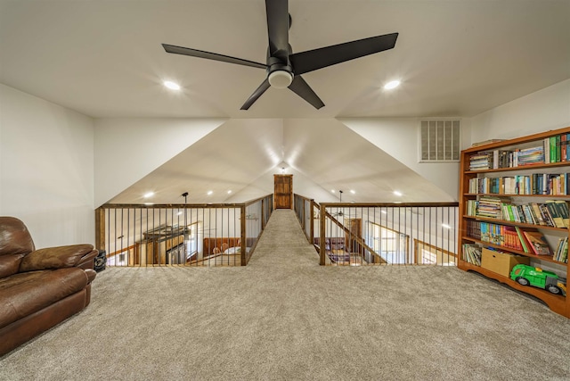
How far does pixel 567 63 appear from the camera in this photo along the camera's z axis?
1.88 metres

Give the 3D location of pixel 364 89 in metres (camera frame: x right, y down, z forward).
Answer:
(0.94, -1.19, 2.32)

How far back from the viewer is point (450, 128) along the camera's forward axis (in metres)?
3.18

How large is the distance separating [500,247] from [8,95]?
6.18 metres

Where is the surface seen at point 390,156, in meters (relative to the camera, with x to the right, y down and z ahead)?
(1.80, -0.58, 3.36)

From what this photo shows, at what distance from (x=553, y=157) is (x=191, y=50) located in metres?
3.51

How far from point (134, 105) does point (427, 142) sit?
4.43 meters

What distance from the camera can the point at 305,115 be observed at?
3.16 metres

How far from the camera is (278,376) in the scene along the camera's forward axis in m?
1.28

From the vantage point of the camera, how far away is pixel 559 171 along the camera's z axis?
87.1 inches

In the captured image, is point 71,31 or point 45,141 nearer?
point 71,31

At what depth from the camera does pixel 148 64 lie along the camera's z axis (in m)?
1.85

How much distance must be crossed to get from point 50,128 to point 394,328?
184 inches

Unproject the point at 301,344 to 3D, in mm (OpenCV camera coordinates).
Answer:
(127, 1190, 1521)

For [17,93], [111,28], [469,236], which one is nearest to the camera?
[111,28]

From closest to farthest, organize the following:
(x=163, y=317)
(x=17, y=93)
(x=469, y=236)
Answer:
1. (x=163, y=317)
2. (x=17, y=93)
3. (x=469, y=236)

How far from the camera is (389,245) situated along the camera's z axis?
27.6 ft

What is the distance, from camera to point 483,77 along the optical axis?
2.07 m

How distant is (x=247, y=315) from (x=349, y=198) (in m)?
8.47

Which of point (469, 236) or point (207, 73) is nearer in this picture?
point (207, 73)

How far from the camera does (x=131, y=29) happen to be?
1448 mm

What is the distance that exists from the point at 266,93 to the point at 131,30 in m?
1.35

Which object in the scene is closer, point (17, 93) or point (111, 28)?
point (111, 28)
